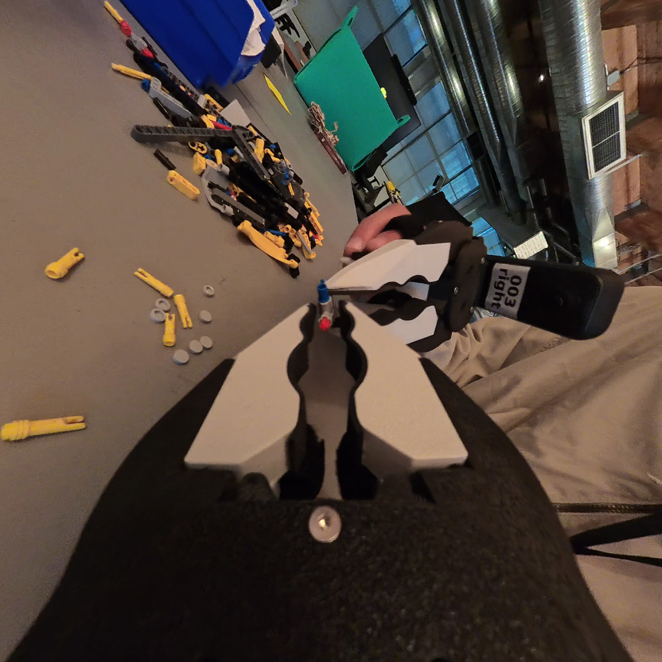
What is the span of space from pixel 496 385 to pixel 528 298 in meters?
0.216

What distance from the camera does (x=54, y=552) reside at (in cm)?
8.8

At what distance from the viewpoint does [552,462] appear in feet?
0.928

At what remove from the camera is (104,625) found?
39 millimetres

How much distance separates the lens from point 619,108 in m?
2.675

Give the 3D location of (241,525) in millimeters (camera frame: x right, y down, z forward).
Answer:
(-16, 35, 49)

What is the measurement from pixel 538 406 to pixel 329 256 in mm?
353

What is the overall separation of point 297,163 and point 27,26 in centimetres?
43.1

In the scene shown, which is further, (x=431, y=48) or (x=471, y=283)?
(x=431, y=48)

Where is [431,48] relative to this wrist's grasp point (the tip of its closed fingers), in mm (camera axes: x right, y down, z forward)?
(1743, -4895, 4679)

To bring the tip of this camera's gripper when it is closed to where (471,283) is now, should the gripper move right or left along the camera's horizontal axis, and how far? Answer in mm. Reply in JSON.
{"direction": "right", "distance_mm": 110}

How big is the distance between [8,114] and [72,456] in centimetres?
17.3

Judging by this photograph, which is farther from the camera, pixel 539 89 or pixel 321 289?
pixel 539 89

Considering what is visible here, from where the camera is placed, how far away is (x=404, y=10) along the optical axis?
15.308ft

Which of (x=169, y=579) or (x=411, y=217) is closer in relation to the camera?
(x=169, y=579)

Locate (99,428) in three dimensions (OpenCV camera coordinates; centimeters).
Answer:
(-9.3, 3.9, 11.1)

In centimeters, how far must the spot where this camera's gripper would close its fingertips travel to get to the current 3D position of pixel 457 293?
11.1

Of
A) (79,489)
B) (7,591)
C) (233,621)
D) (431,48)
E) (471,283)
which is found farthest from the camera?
(431,48)

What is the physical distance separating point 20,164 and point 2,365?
0.104 meters

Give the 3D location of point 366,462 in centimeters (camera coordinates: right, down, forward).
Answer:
(0.9, 3.5, 7.5)

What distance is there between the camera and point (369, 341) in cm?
10.4

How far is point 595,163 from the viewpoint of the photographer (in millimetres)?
3006

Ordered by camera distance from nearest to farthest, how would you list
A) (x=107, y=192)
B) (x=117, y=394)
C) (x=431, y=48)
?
1. (x=117, y=394)
2. (x=107, y=192)
3. (x=431, y=48)

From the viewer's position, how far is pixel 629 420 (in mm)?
268

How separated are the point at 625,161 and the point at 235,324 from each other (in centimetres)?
469.0

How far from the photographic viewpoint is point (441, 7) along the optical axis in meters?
4.141

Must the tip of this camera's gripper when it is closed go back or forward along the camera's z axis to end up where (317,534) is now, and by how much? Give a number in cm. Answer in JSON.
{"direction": "back", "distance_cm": 10.3}
